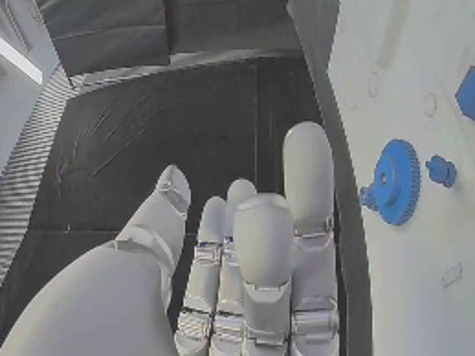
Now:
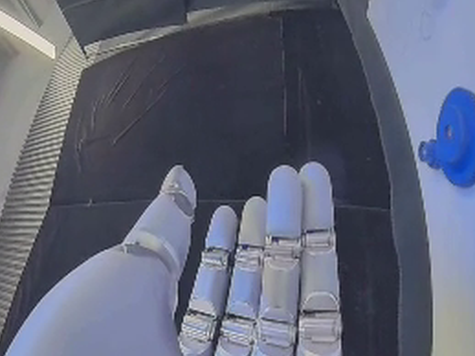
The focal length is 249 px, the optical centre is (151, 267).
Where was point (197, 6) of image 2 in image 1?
[179, 49]
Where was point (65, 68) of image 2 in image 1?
[50, 96]
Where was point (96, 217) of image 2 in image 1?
[73, 244]
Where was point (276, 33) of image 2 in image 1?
[251, 80]
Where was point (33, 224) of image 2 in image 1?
[10, 247]
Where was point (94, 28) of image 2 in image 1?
[82, 60]
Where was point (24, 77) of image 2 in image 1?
[10, 100]
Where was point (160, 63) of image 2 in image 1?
[142, 100]
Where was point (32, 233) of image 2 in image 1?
[8, 256]
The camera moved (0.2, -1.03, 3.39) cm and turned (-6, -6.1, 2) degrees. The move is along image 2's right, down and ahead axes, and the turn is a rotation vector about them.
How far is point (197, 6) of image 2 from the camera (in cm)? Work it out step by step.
In image 1: (179, 49)
Lens distortion: too large to triangulate
Depth: about 89.4 cm
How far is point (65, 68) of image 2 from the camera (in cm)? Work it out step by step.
In image 1: (50, 96)
Lens distortion: too large to triangulate
Depth: about 144.4 cm
